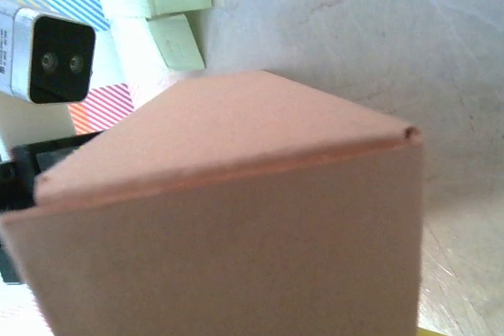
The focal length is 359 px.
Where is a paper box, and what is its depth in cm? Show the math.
Location: (241, 255)
Endpoints: (5, 244), (420, 244)
Apparent size = 420 - 5 = 415 px
True size ≈ 5.6 cm
Distance = focal length * true size / apparent size = 359 * 5.6 / 415 = 4.8 cm
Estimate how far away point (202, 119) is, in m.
0.074
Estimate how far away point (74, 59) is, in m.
0.194
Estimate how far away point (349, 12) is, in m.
0.109
